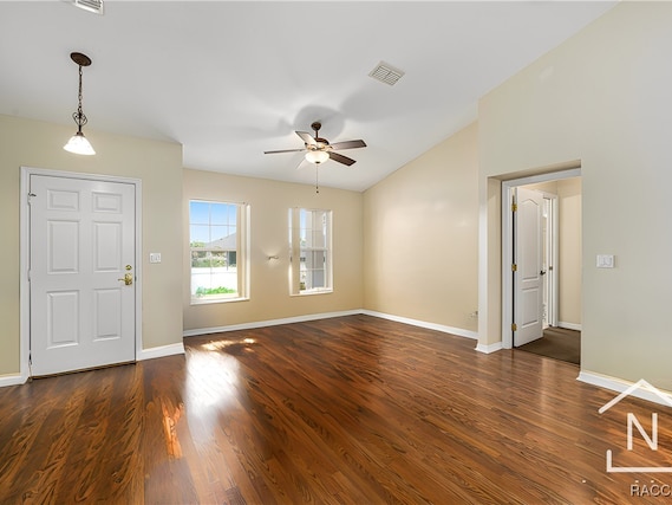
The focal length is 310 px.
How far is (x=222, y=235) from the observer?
5.47 metres

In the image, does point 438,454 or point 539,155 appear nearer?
point 438,454

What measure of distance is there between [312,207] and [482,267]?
3457 millimetres

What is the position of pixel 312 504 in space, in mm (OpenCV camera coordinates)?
(-121, 1307, 1627)

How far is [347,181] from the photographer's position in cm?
634

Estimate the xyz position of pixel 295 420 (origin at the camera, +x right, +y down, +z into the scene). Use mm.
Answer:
(-312, 1314, 2456)

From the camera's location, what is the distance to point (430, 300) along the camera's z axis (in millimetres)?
5450

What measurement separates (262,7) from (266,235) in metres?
3.75

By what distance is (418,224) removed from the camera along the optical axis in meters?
5.67

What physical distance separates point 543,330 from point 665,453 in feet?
11.4

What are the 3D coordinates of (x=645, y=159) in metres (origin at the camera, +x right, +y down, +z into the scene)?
(2.81, -0.85, 2.80)

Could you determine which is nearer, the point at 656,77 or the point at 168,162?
the point at 656,77

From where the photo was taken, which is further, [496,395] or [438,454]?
[496,395]

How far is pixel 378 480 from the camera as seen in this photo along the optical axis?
1.79 meters

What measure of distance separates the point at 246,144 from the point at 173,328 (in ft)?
8.89

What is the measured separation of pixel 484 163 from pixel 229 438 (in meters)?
4.16

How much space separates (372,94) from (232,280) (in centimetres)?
382

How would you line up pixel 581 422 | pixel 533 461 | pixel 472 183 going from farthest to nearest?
1. pixel 472 183
2. pixel 581 422
3. pixel 533 461

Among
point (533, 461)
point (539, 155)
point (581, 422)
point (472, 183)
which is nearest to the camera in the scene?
point (533, 461)

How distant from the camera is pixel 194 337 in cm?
500

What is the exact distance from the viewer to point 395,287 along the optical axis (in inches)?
243

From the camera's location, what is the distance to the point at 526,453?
2012 millimetres

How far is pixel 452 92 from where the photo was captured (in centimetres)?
389
